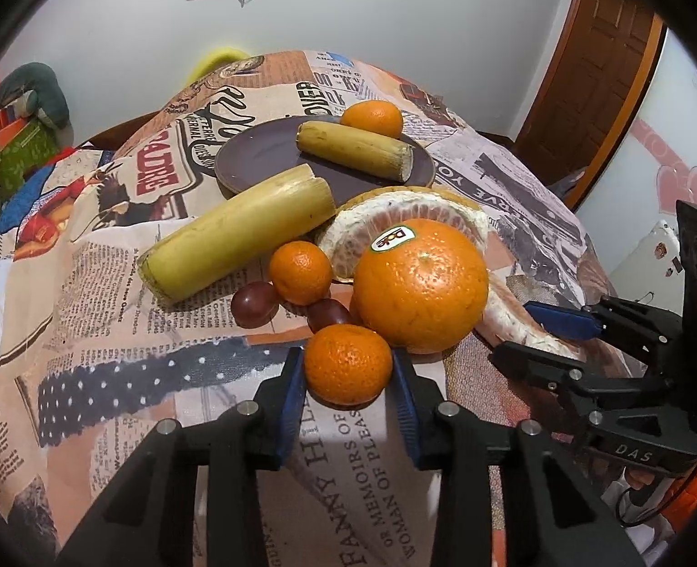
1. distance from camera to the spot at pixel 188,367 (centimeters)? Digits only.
11.2
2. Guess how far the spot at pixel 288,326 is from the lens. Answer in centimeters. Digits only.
13.9
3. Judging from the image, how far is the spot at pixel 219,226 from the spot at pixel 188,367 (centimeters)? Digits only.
6.9
